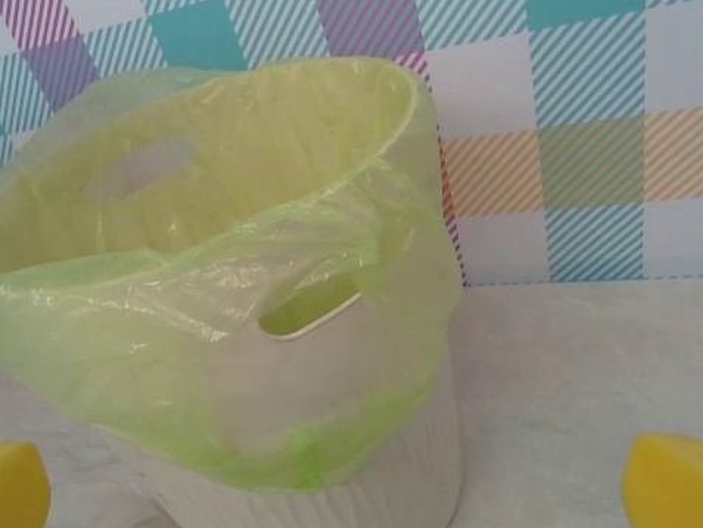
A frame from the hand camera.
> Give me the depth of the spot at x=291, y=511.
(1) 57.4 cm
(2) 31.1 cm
(2) 31.1 cm
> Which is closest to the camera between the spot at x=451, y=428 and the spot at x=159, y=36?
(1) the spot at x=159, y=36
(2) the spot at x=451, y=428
(2) the spot at x=451, y=428
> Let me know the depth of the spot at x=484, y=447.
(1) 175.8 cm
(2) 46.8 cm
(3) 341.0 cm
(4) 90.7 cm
(2) 46.8 cm
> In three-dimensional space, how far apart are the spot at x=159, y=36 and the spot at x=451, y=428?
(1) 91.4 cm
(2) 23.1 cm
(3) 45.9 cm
(3) 45.9 cm
